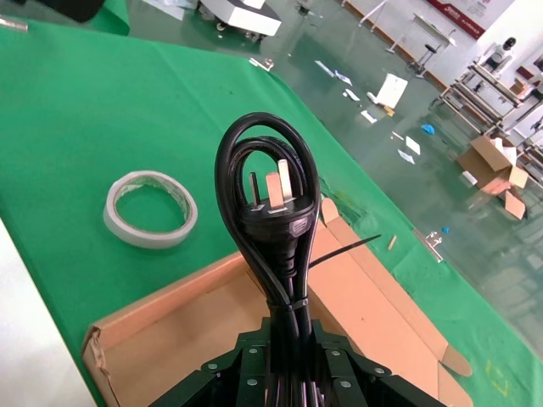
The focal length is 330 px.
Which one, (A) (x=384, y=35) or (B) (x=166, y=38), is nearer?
(B) (x=166, y=38)

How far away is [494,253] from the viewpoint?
3.081 metres

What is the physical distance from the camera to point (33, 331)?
0.226 m

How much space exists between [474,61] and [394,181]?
4235 mm

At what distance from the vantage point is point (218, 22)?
267.5cm

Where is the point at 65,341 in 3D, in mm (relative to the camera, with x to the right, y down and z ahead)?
(-150, 98, 237)

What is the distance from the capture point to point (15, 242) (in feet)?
0.857

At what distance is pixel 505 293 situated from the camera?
2691mm

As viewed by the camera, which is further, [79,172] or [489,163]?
[489,163]

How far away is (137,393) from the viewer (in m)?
0.237

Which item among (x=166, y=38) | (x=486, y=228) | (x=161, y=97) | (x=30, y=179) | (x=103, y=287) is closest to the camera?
(x=103, y=287)

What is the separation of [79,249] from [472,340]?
21.47 inches

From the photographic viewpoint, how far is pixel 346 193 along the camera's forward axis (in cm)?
59.4

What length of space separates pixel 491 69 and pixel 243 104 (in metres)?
7.005

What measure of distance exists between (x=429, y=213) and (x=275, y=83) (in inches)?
99.78

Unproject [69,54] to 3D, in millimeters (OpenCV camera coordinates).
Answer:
(-274, -203, 440)

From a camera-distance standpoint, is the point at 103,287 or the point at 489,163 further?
the point at 489,163

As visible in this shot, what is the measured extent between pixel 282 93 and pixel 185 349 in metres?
0.600

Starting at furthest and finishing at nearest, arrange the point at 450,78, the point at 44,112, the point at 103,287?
the point at 450,78 → the point at 44,112 → the point at 103,287

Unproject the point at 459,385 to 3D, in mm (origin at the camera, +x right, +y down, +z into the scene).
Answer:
(228, 221, 403)

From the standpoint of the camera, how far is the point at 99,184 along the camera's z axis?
1.102 ft

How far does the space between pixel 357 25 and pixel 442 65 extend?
1857 mm

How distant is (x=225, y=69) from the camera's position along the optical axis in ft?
2.175
